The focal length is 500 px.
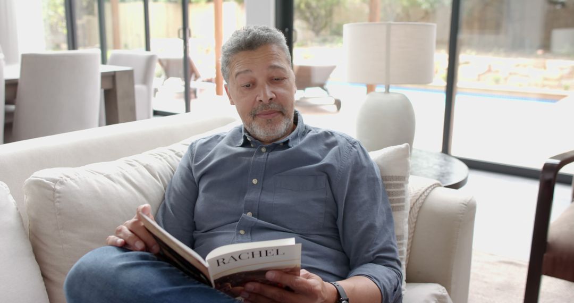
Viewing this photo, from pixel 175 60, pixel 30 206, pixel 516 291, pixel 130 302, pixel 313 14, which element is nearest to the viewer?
pixel 130 302

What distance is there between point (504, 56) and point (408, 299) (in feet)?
8.85

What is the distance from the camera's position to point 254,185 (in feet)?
4.33

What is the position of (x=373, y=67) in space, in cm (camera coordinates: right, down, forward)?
(37, -36, 216)

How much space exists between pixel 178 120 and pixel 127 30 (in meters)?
4.27

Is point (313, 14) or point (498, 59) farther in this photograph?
point (313, 14)

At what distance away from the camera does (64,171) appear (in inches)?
50.1

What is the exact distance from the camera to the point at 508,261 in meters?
2.34

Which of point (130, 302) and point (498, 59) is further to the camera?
point (498, 59)

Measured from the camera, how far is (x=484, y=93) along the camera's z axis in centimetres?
363

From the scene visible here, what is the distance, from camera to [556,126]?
337 centimetres

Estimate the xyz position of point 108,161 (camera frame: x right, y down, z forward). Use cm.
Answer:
(-56, 3, 156)

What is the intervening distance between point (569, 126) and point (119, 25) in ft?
15.5

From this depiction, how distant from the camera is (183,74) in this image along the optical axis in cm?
539

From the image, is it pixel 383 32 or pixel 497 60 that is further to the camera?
pixel 497 60

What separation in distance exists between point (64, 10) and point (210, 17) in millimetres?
2199

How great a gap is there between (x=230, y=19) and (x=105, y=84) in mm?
2143

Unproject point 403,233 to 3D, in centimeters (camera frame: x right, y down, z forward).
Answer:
(31, 22, 132)

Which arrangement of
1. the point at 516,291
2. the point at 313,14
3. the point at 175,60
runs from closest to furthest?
1. the point at 516,291
2. the point at 313,14
3. the point at 175,60

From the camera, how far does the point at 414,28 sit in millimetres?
2094

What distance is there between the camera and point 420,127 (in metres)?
4.01

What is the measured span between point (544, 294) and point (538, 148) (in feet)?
5.67

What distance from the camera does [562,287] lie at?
82.5 inches
